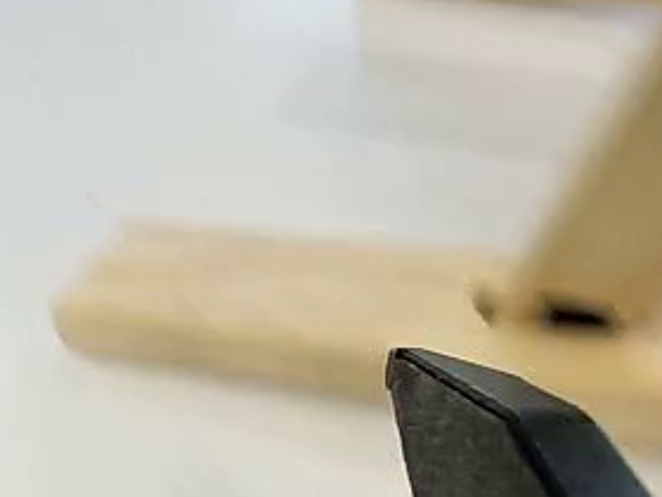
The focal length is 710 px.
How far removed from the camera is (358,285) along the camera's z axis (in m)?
0.159

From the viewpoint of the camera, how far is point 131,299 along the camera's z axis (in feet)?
0.523

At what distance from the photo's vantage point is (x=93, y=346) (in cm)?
16.2

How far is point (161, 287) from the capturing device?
162 mm

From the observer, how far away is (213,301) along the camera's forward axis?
0.158 metres

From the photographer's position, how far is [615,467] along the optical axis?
0.224 feet

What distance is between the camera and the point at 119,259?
0.556 ft
